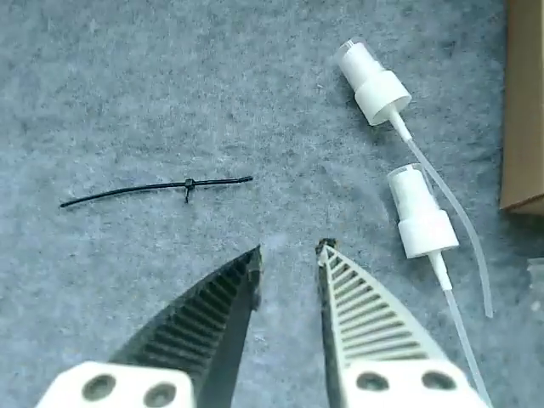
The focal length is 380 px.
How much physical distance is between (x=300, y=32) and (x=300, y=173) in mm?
82

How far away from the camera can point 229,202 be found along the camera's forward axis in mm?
203

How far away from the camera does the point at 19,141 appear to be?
231 millimetres

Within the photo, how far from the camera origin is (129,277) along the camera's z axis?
0.20m

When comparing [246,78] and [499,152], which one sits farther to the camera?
[246,78]

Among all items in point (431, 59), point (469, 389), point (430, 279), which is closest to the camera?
point (469, 389)

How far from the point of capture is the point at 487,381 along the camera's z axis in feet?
0.56

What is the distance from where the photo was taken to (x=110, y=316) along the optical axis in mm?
202

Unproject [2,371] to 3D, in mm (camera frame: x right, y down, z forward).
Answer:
(-145, 90, 206)

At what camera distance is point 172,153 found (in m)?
0.21

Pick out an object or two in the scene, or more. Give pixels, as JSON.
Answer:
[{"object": "thin black cable tie", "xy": [189, 184]}]

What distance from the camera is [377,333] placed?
92 millimetres

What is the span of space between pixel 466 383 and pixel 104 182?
0.20 meters

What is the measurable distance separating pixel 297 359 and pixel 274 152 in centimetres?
10.4

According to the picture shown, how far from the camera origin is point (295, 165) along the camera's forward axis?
0.660 ft

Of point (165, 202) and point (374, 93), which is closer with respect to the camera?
point (374, 93)

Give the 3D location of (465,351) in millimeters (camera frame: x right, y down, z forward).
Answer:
(87, 66, 172)

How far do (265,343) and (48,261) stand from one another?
12.9 centimetres
